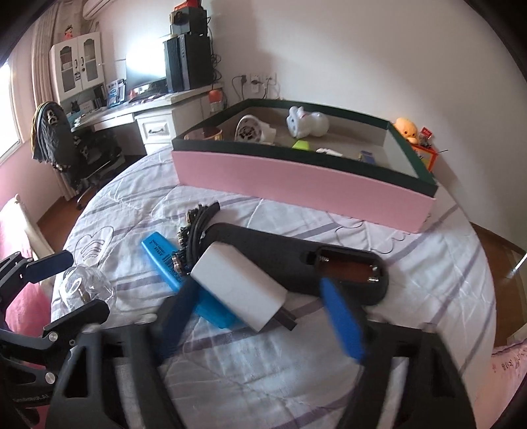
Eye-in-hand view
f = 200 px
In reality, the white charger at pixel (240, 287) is 2.8 cm wide.
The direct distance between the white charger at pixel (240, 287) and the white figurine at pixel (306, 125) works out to 28.5 cm.
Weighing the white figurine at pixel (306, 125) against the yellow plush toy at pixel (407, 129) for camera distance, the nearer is the white figurine.
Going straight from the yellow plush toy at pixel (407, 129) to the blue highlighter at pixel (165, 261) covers 122.3 cm.
